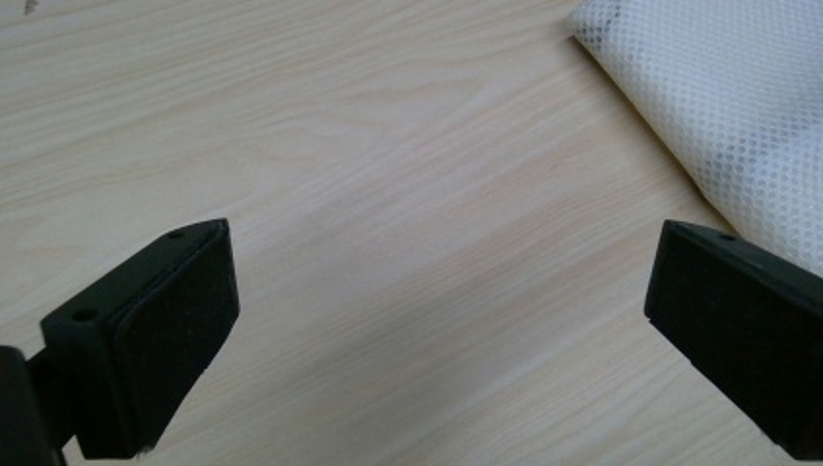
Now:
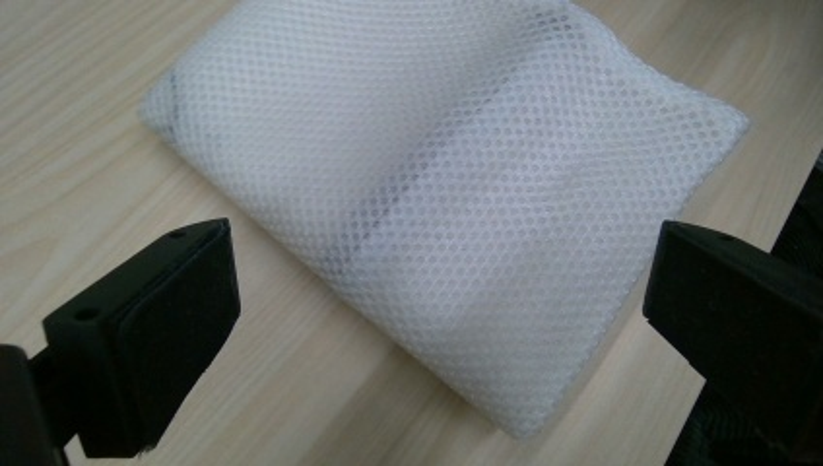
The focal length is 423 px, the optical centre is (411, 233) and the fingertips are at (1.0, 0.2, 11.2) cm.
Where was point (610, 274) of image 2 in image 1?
out of view
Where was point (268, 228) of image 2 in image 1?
[655, 127]
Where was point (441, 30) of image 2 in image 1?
out of view
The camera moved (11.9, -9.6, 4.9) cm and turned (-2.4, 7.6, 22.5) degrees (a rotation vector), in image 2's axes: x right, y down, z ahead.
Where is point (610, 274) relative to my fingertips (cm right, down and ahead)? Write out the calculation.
Same point in image 1: out of view, so can't triangulate
Depth by eye ≈ 15.5 cm
Right of the camera = (x - centre x) × depth / focal length = (610 - 411) × 15.5 / 423 = 7.3 cm
Down from the camera = (y - centre y) × depth / focal length = (274 - 233) × 15.5 / 423 = 1.5 cm
From the fingertips = (right, down, depth) - fingertips = (7.3, 1.5, 15.5) - (1.0, 0.2, 11.2) = (6.3, 1.3, 4.3) cm
If I closed now, would that point be between the fingertips? no
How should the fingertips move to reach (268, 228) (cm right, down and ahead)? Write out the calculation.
Same point in image 1: (655, 127)
Lens distortion: small
Without the rotation = (655, 127) rotated by (2.4, -7.6, -22.5) degrees = (531, 43)
Parallax in x = 531 - 268 = 263 px
Pixels from centre = 531 - 411 = 120 px
Depth = (focal length × move right - pixels from centre × move ahead) / parallax = (423 × 11.9 - 120 × 4.9) / 263 = (5033.7 - 588) / 263 = 4445.7 / 263 = 16.9 cm
Right of the camera = (x - centre x) × depth / focal length = (268 - 411) × 16.9 / 423 = -5.7 cm
Down from the camera = (y - centre y) × depth / focal length = (228 - 233) × 16.9 / 423 = -0.2 cm
From the fingertips = (right, down, depth) - fingertips = (-5.7, -0.2, 16.9) - (1.0, 0.2, 11.2) = (-6.7, -0.4, 5.7) cm
If I closed now, would that point be between the fingertips? no
